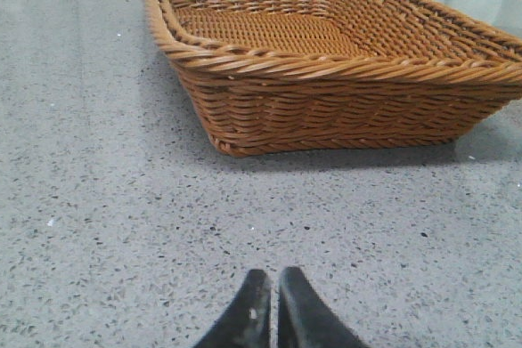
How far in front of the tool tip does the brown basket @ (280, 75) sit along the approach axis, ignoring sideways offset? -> About 10.5 centimetres.
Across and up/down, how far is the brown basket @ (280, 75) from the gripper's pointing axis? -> 0.5 centimetres to the right; 5.4 centimetres up.
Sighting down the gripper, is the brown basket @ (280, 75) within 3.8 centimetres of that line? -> No.
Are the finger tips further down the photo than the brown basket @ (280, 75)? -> Yes.
